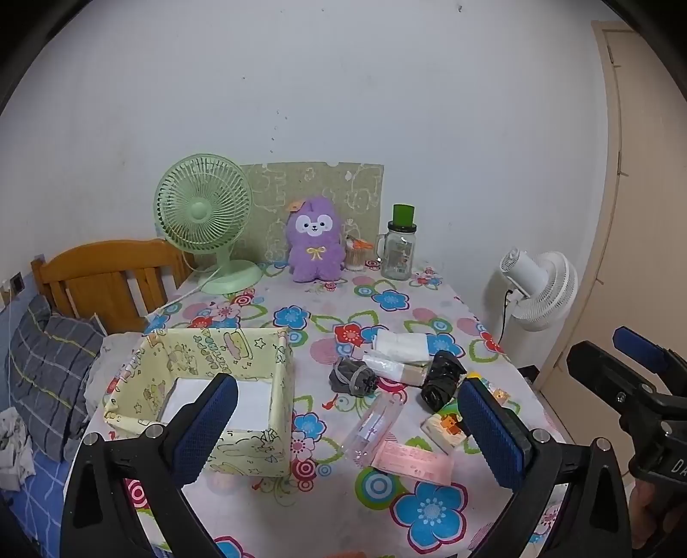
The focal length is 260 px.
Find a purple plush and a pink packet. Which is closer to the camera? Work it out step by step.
Purple plush: at (313, 227), depth ~ 62.5 cm
Pink packet: at (411, 462), depth ~ 25.1 cm
Comparison: 25.1 < 62.5
Answer: pink packet
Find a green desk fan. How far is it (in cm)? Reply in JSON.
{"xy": [204, 196], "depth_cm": 42.7}
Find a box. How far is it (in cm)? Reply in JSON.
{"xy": [151, 386], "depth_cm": 25.9}
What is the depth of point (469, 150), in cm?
64.2
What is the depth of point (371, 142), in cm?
61.8
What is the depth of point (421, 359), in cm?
38.9
